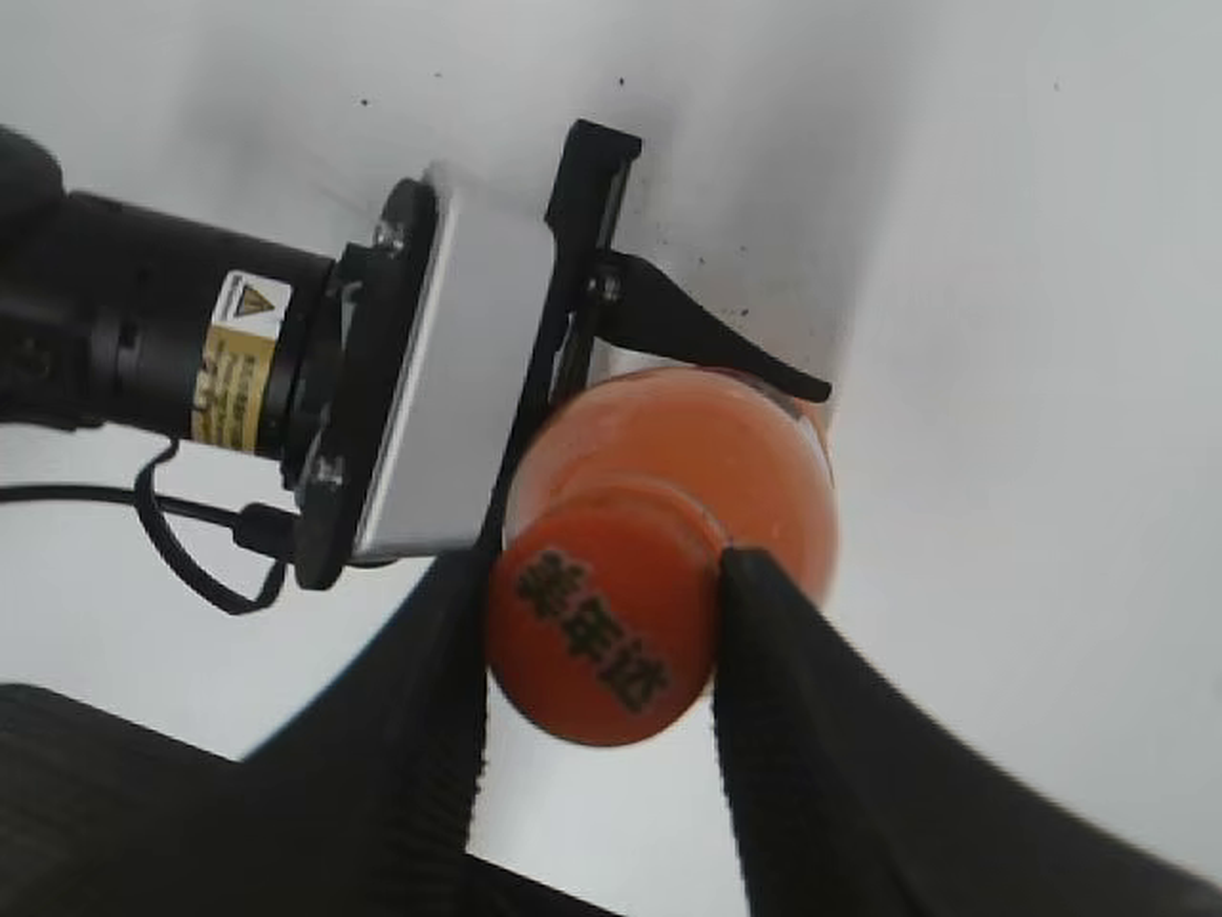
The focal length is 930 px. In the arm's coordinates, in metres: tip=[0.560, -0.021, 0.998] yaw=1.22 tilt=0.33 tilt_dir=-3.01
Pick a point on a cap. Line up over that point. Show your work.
Cap: at (602, 635)
Where the gripper would land: (606, 621)
Gap right in the image ≈ 0.001 m
Gap up in the image ≈ 0.003 m
Image right, in the arm's axes = (cos(yaw), sin(yaw)) = (cos(1.22), sin(1.22)) = (0.344, 0.939)
Image up, in the arm's axes = (-sin(yaw), cos(yaw)) = (-0.939, 0.344)
Move = gap right * image right + gap up * image up = 0.001 * (0.344, 0.939) + 0.003 * (-0.939, 0.344) = (-0.002, 0.002) m
Target = tip + move = (0.560, -0.021) + (-0.002, 0.002) = (0.558, -0.019) m
Distance to move = sqrt((-0.002)^2 + 0.002^2) = 0.003 m
Lined up before moving (within 0.02 m)? 0.003 < 0.02, so yes
